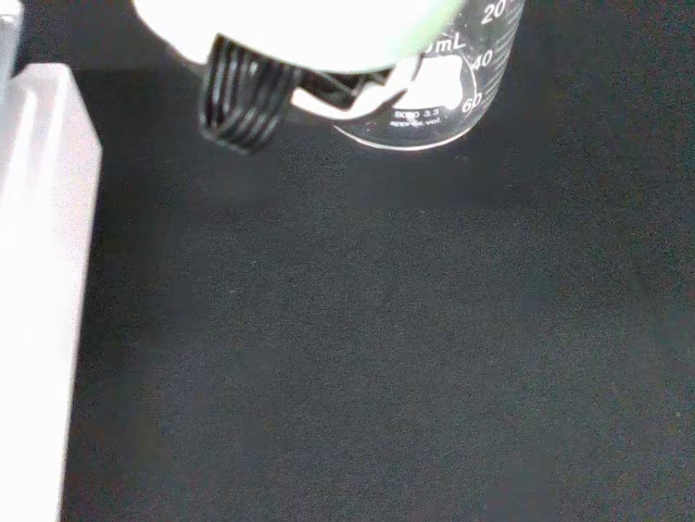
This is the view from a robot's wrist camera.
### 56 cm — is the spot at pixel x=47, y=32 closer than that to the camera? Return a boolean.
true

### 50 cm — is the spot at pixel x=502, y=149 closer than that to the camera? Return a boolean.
true

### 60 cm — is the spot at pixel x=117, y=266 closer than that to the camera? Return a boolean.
true

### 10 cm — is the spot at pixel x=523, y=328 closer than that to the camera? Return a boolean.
false

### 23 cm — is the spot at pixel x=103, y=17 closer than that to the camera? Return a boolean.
false

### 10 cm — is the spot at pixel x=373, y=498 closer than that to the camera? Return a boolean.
false

